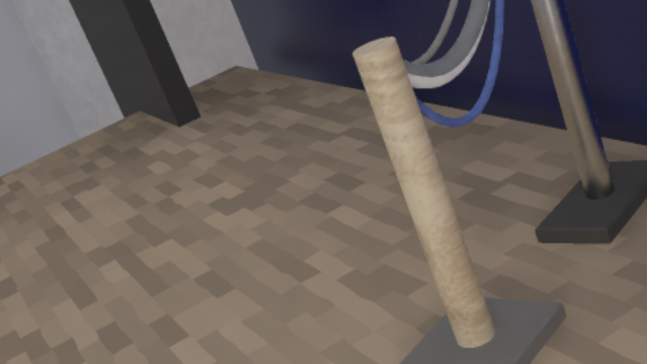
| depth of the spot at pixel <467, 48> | 66.3 cm |
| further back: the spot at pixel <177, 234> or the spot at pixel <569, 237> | The spot at pixel <177, 234> |
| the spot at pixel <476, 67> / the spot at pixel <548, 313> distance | 56.5 cm |
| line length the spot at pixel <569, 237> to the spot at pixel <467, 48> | 19.8 cm |
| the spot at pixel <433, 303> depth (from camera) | 76.9 cm |
